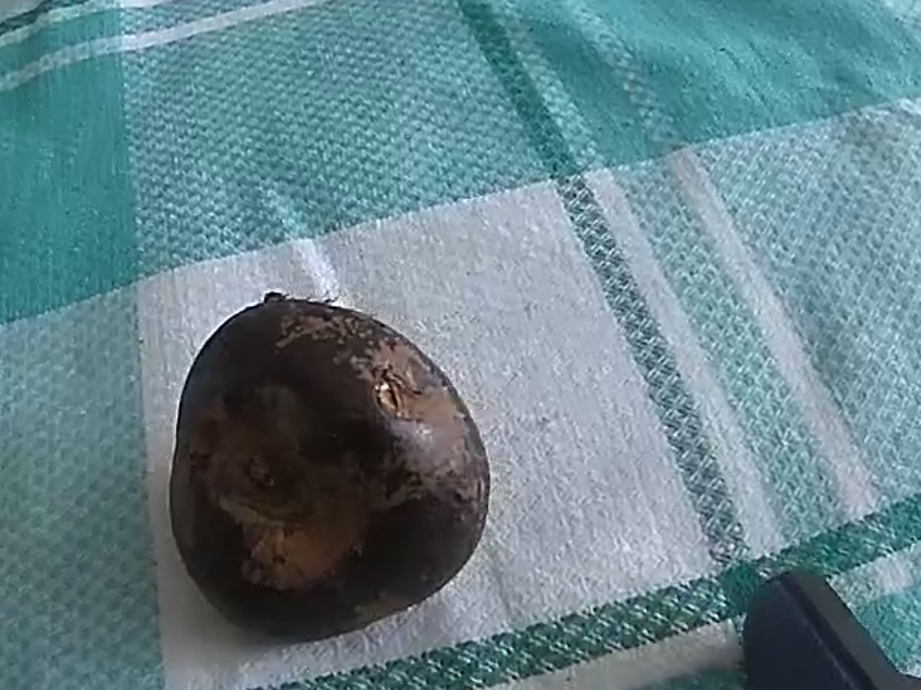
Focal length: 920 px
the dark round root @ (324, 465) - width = 4.0 cm
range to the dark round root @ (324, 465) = 10.6 cm
